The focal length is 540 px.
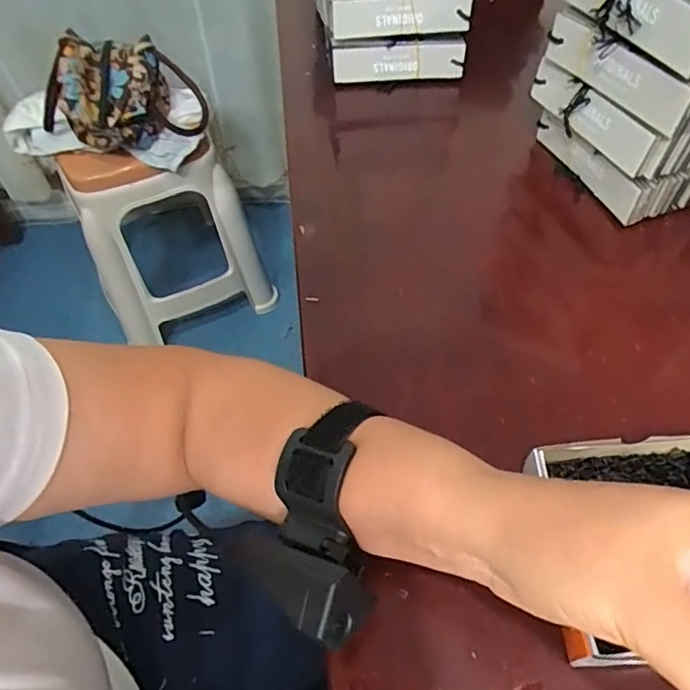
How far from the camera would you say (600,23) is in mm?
361

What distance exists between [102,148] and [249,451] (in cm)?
84.9

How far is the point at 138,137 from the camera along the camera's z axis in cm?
91.9

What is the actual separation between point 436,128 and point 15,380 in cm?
49.2

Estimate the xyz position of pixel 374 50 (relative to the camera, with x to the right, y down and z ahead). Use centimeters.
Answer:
(2.8, -27.6, 50.7)

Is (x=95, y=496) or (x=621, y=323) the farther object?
(x=621, y=323)

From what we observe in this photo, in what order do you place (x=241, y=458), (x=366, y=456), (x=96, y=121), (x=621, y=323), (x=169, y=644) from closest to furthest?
(x=366, y=456)
(x=241, y=458)
(x=169, y=644)
(x=621, y=323)
(x=96, y=121)

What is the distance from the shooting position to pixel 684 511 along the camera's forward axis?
172 millimetres

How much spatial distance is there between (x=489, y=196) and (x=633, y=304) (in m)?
0.259

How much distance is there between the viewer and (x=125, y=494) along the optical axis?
11.67 inches

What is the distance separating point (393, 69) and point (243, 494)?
431 millimetres

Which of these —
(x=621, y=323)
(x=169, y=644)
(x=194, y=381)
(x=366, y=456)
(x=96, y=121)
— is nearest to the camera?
(x=366, y=456)

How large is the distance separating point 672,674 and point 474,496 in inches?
3.03

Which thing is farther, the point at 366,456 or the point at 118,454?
the point at 118,454

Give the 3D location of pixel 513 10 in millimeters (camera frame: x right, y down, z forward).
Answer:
(207, -412, 665)

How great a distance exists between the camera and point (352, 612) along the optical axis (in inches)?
9.15

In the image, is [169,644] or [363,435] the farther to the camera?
[169,644]

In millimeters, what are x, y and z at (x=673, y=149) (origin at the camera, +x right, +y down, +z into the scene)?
(221, -132, 365)

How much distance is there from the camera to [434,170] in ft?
2.134

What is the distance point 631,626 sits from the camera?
0.158m

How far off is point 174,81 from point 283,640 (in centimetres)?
91.6

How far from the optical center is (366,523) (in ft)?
0.770

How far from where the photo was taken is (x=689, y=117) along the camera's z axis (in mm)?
344
